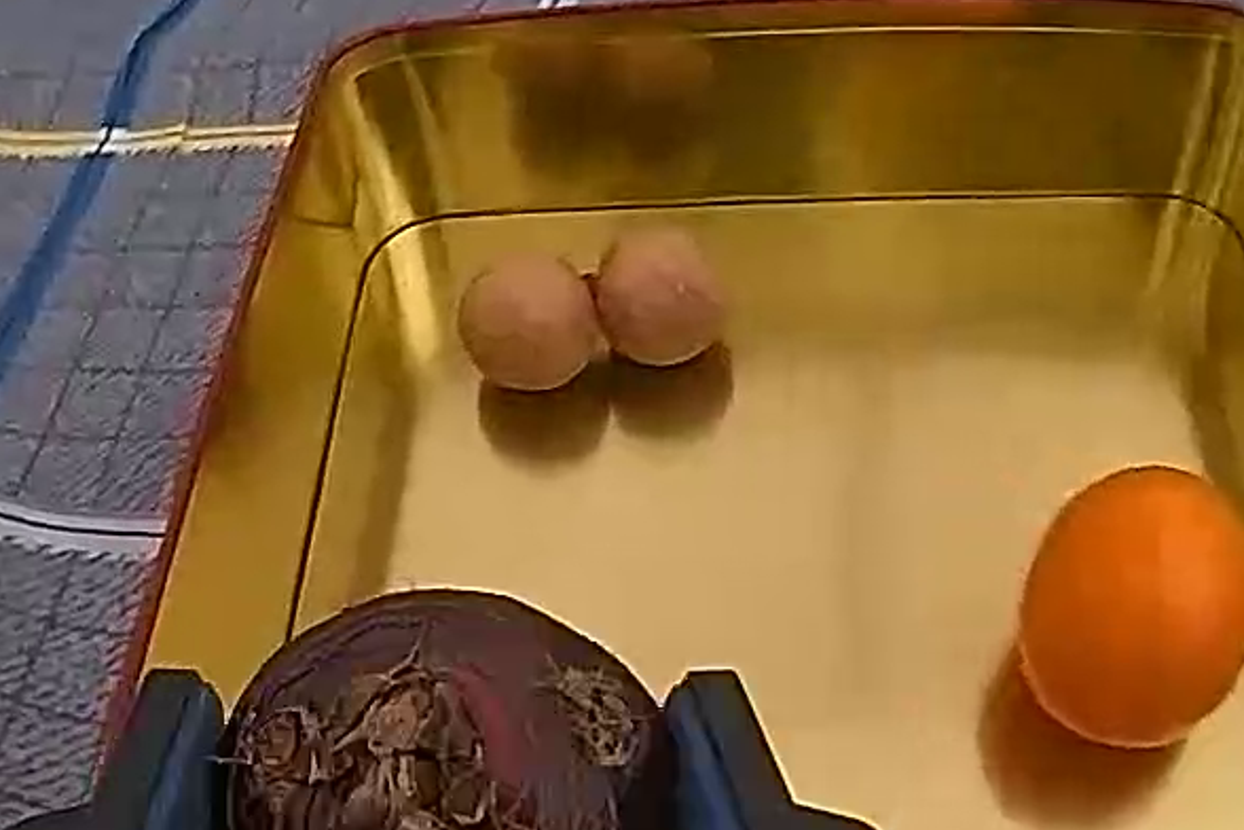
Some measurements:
Suppose I rotate this shot 90° counterclockwise to make it portrait. Will the tangerine at (1141, 612) sit higher or lower in the frame than the small tan fruit at (529, 325)? higher
If a caption for this image read 'the tangerine at (1141, 612) is on the right, the small tan fruit at (529, 325) is on the left', would the caption contain an error? no
